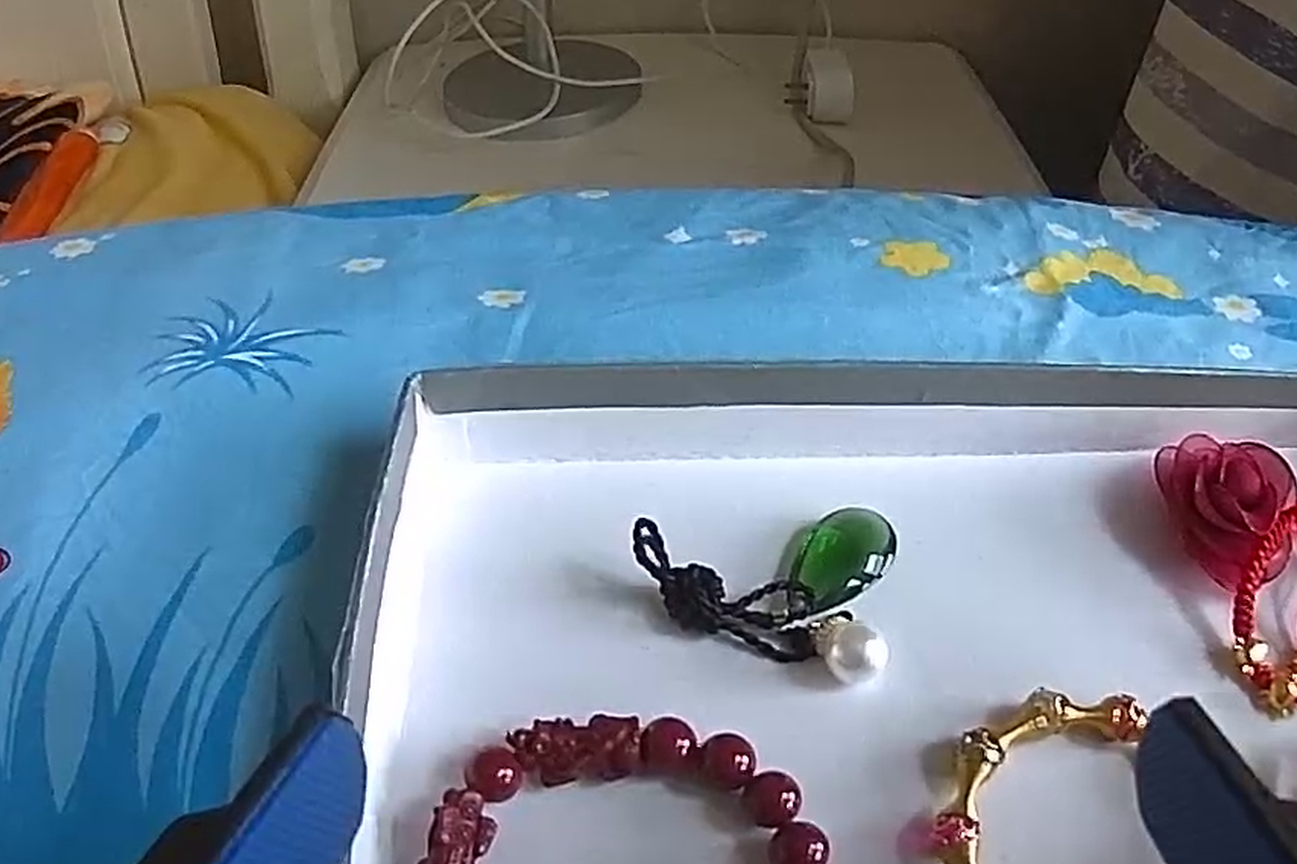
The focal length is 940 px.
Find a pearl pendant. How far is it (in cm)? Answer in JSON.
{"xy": [851, 649], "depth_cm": 20.5}
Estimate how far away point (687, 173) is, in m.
0.597
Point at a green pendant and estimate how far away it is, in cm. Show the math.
Location: (843, 553)
Opposite edges: (802, 586), (885, 519)
Size in pixels = sqrt((885 - 802)**2 + (586 - 519)**2) = 107 px
Physical size ~ 2.6 cm
Depth = focal length * physical size / size in pixels = 940 * 2.6 / 107 = 22.8 cm
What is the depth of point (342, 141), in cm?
60.7
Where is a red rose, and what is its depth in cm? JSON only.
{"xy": [1223, 491], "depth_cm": 22.3}
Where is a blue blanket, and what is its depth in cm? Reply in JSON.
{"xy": [41, 545], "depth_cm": 19.8}
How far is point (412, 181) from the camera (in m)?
0.578
